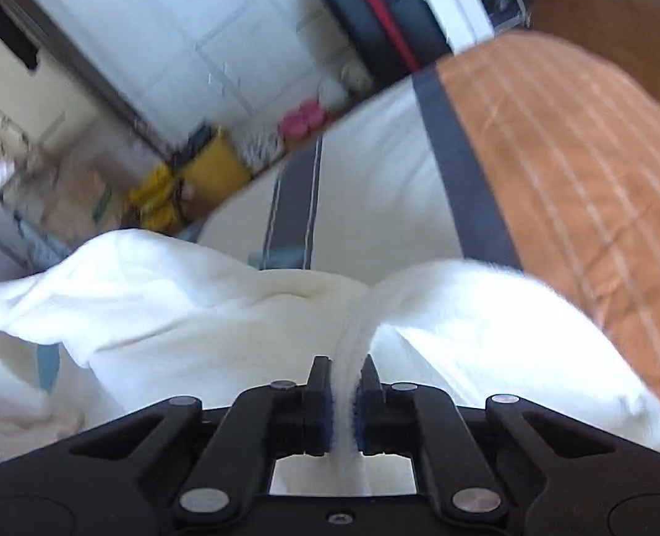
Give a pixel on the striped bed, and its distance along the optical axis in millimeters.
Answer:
(623, 205), 236 millimeters

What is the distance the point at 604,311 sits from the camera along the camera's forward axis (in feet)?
0.682

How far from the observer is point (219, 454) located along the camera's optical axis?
0.069m

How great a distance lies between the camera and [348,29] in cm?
94.9

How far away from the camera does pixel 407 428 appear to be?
0.290 ft

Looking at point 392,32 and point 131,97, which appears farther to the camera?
point 131,97

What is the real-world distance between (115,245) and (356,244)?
0.607ft

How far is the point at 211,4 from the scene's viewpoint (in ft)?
4.896

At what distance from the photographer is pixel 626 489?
0.174ft

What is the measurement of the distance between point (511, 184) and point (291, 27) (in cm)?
160.1

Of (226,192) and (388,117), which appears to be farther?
(226,192)

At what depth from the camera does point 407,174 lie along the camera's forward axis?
0.375m

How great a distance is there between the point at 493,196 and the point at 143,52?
1689 mm

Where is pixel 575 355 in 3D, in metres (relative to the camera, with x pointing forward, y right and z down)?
(0.163, 0.097, 0.035)

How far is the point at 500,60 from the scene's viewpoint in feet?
1.360

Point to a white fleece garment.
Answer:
(223, 310)

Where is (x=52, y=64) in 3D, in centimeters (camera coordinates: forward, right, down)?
(155.2, -116.6, -85.1)

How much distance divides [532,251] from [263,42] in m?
1.660

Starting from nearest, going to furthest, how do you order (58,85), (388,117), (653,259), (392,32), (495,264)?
1. (653,259)
2. (495,264)
3. (388,117)
4. (392,32)
5. (58,85)
